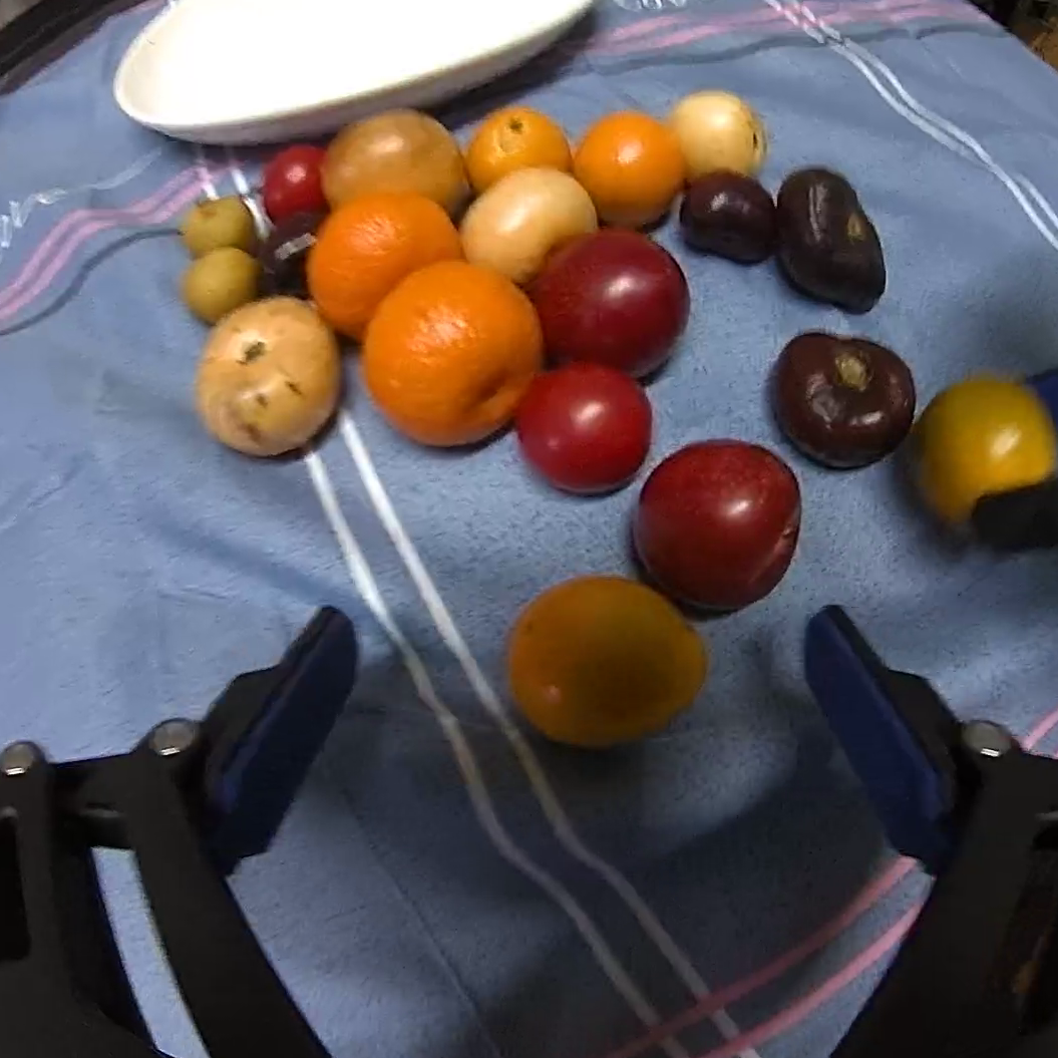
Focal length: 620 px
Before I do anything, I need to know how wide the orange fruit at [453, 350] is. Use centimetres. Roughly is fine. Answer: 4cm
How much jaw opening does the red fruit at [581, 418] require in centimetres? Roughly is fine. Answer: 3cm
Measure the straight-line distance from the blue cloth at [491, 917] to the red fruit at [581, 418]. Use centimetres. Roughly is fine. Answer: 12cm
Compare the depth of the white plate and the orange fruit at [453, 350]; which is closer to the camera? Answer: The orange fruit
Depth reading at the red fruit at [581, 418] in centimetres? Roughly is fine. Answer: 14cm
